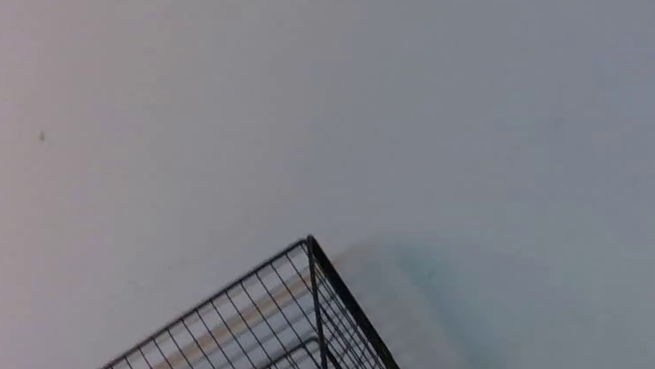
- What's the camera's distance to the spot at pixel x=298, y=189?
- Approx. 56.7 cm
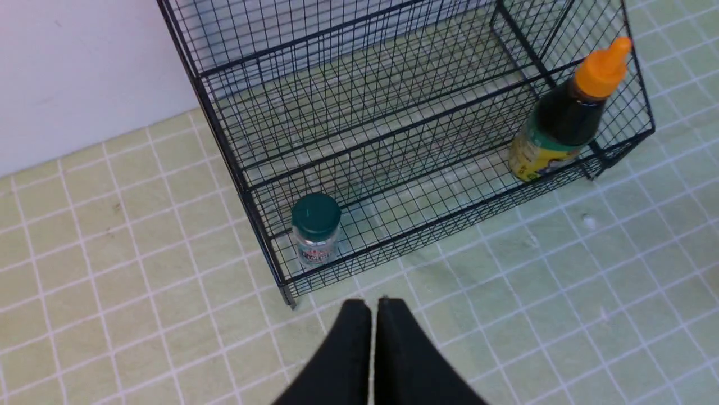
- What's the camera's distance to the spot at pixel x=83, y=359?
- Approx. 47.7 cm
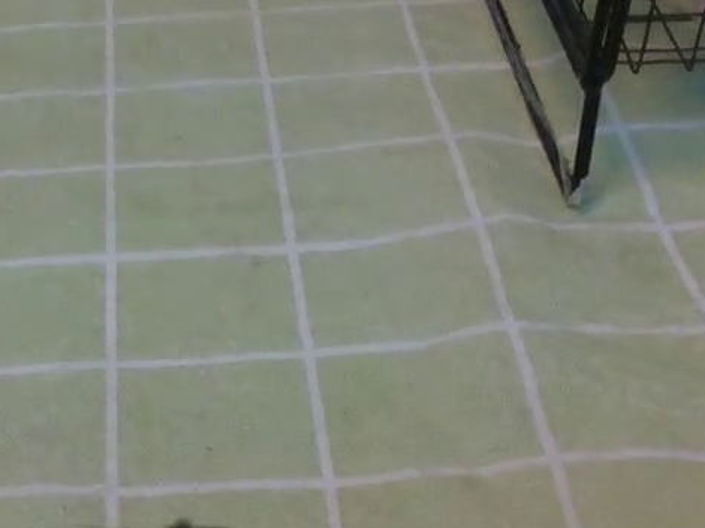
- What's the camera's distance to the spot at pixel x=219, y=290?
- Approx. 34.5 cm
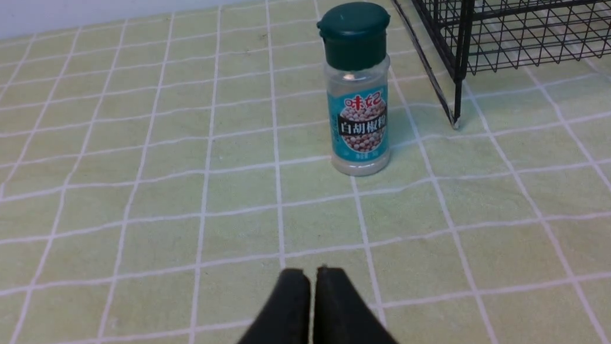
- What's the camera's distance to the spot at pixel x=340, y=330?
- Approx. 8.7 cm
